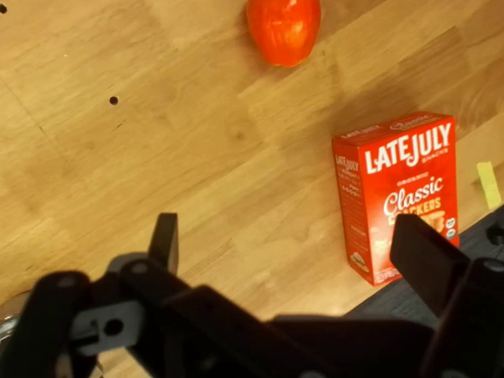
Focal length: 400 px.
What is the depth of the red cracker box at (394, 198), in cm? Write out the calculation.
Actual size ≈ 14.5 cm
Endpoints: (341, 206), (456, 190)
Size in pixels = √((456 − 341)² + (206 − 190)²) = 116 px
Depth = focal length × actual size ÷ size in pixels = 400 × 14.5 ÷ 116 = 50.0 cm
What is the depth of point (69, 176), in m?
0.444
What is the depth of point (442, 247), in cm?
13.0
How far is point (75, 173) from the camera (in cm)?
44.5
